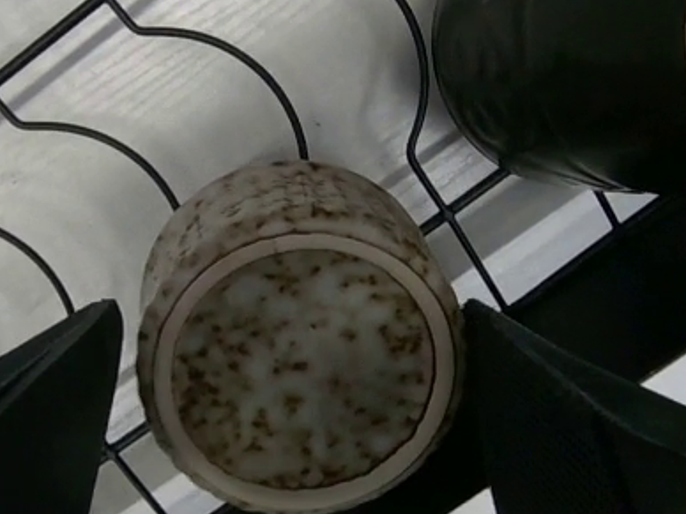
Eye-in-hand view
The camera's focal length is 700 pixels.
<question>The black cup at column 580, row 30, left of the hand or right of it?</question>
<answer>right</answer>
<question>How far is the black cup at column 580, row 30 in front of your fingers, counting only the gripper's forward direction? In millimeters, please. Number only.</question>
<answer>8</answer>
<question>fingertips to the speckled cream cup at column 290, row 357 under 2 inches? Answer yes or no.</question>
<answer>Yes.</answer>
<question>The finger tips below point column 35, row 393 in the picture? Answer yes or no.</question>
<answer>No.</answer>
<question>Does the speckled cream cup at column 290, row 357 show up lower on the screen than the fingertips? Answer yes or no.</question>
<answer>Yes.</answer>
